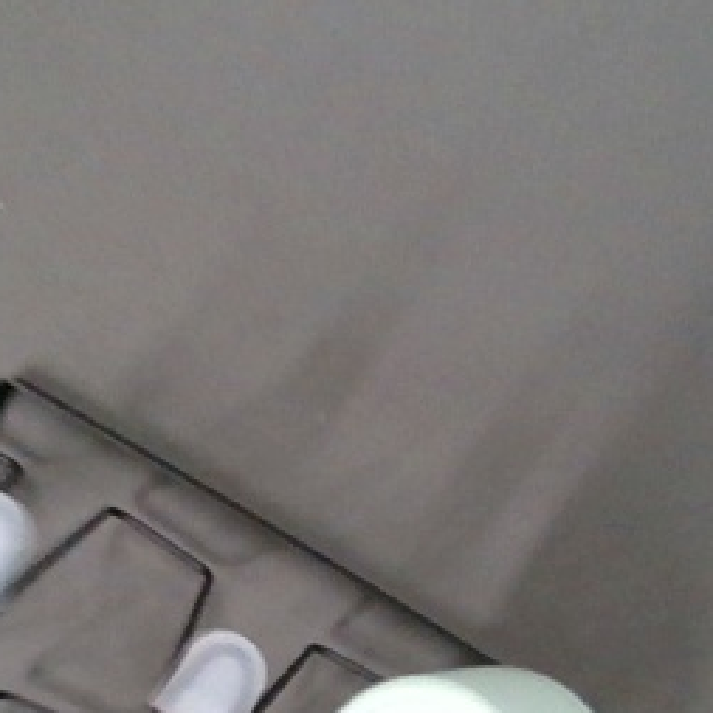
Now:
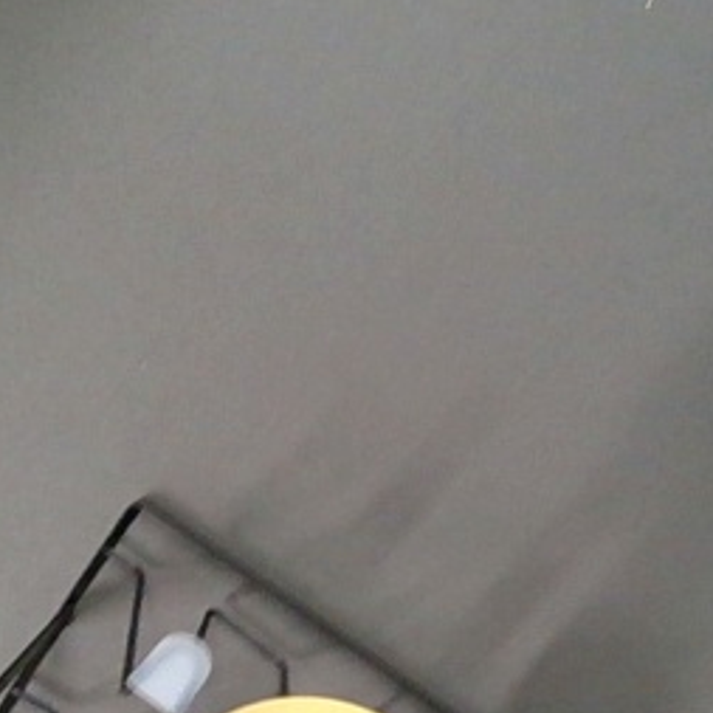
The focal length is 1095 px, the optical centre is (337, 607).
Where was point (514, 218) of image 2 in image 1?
out of view
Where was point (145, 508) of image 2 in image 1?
[20, 389]
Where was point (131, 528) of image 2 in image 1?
[4, 415]
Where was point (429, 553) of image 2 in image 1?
[384, 417]
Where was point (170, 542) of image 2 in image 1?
[57, 430]
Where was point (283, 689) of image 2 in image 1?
[203, 600]
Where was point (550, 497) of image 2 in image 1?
[534, 331]
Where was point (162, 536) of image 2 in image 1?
[46, 424]
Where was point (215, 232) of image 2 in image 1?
[70, 17]
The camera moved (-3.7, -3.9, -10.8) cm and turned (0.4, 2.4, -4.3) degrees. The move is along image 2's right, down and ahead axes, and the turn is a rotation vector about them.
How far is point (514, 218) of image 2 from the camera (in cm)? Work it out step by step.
Same point in image 1: out of view, so can't triangulate
Estimated depth ~ 46.5 cm
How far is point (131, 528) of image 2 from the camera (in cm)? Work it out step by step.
Same point in image 1: (4, 415)
Lens distortion: small
With the camera's turn undone = (4, 415) rotated by (-0.4, -2.4, 4.3) degrees = (-31, 394)
Shift in x = -31 - 131 = -162 px
Pixels from centre = -31 - 337 = -368 px
Depth = (focal length * move right - pixels from centre * move ahead) / shift = (1095 * (-3.7) - (-368) * (-10.8)) / (-162) = (-4051.5 - 3974.4) / (-162) = -8025.9 / (-162) = 49.5 cm
